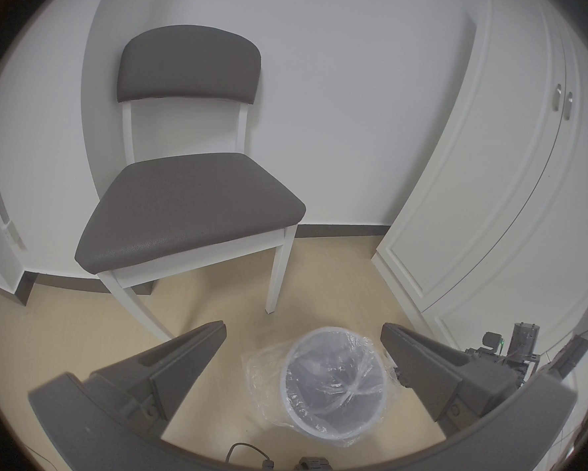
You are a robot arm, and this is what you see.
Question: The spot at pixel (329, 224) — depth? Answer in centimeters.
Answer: 94.2 cm.

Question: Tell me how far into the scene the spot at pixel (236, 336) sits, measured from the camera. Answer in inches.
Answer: 19.4 in.

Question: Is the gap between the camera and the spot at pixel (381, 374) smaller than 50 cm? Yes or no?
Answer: Yes.

